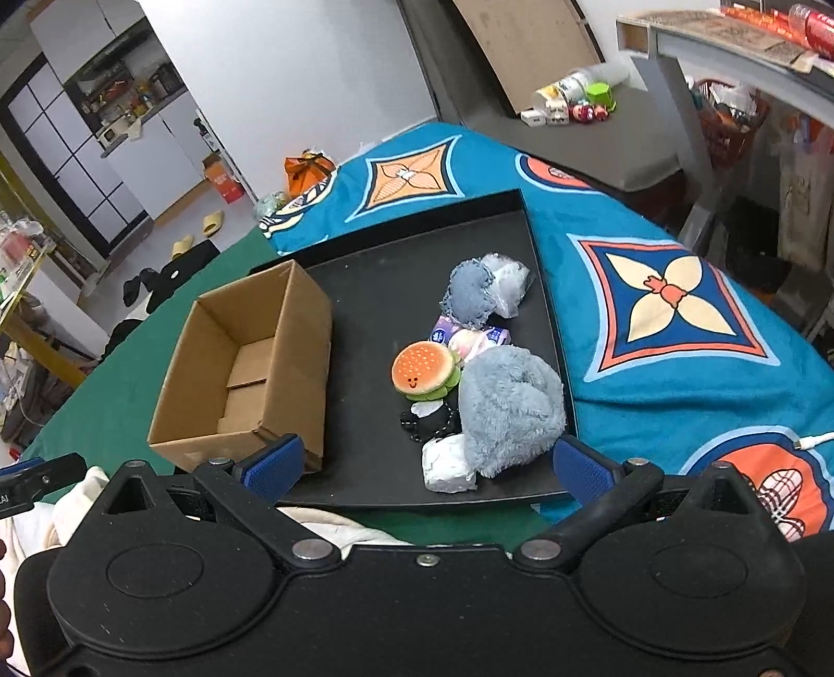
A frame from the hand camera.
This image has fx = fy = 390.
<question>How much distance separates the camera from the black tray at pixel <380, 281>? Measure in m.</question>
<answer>0.467</answer>
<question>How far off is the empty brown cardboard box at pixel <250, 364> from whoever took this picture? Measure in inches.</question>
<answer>17.5</answer>
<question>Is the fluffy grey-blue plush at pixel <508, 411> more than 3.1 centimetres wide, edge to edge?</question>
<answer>Yes</answer>
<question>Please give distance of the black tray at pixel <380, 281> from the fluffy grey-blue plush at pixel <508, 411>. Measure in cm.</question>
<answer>27.5</answer>
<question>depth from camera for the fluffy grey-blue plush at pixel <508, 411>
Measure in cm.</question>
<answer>24.5</answer>
